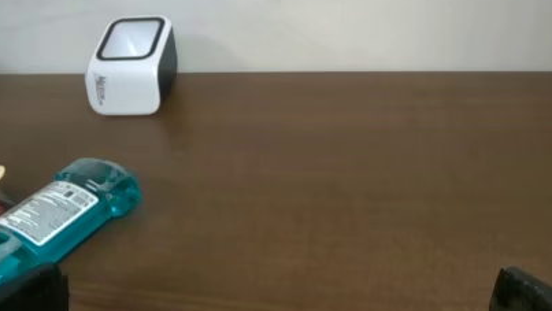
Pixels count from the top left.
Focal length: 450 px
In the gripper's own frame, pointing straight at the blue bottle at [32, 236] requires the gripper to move down.
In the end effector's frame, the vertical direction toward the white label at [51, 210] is down.
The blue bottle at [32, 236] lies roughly 28.2 cm from the fingertips.
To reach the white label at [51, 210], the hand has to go left.
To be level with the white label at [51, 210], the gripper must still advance 20.6 cm.
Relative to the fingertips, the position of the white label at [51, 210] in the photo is higher.
